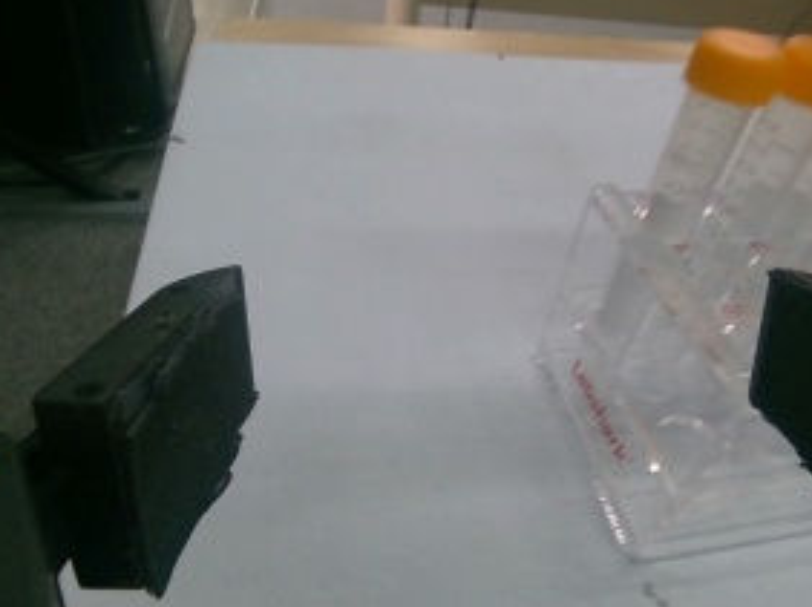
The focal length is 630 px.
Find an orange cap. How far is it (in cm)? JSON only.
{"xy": [732, 70], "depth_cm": 14.0}
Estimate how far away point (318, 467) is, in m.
0.185
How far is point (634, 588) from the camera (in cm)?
17.0
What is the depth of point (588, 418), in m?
0.206
